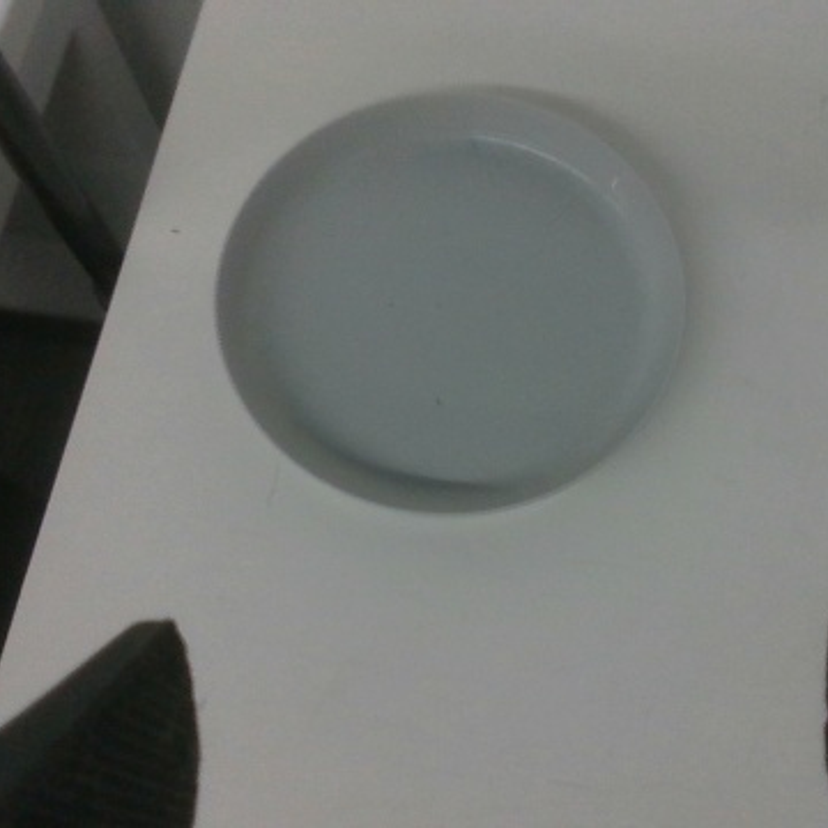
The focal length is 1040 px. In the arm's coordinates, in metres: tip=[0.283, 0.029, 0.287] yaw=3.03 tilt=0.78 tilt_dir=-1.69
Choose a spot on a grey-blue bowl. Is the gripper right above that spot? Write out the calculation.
Grey-blue bowl: pixel (451, 300)
Spot straight below the gripper: (519, 794)
Gap right in the image ≈ -0.017 m
Gap up in the image ≈ 0.188 m
Image right, in the arm's axes = (cos(yaw), sin(yaw)) = (cos(3.03), sin(3.03)) = (-0.994, 0.111)
Image up, in the arm's axes = (-sin(yaw), cos(yaw)) = (-0.111, -0.994)
Move = gap right · image right + gap up · image up = -0.017 · (-0.994, 0.111) + 0.188 · (-0.111, -0.994) = (-0.004, -0.189) m
Goal = tip + move = (0.283, 0.029) + (-0.004, -0.189) = (0.279, -0.160) m
Length of the move = √((-0.004)² + (-0.189)²) = 0.189 m
Lined up (within 0.02 m)? 0.189 ≥ 0.02, so no
